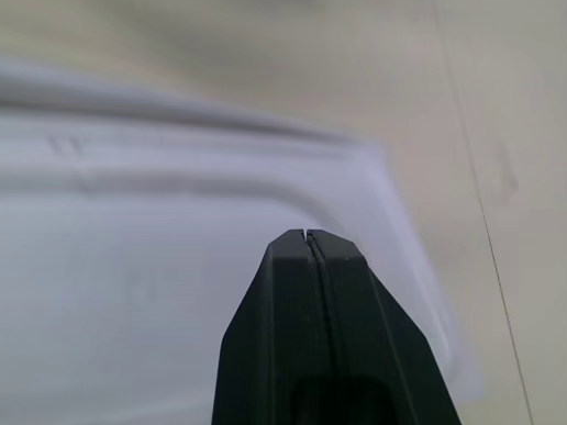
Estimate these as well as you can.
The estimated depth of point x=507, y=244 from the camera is 9.3 in.
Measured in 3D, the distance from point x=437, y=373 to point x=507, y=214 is 8.4 in.
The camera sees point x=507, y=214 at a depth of 9.7 in.
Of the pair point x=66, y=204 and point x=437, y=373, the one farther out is point x=66, y=204.
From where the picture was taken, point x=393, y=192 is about 7.7 in away.
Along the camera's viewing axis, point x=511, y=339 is 8.3 in out.
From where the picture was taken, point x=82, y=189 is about 4.6 in away.
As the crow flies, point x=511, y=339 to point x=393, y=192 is 3.7 in.
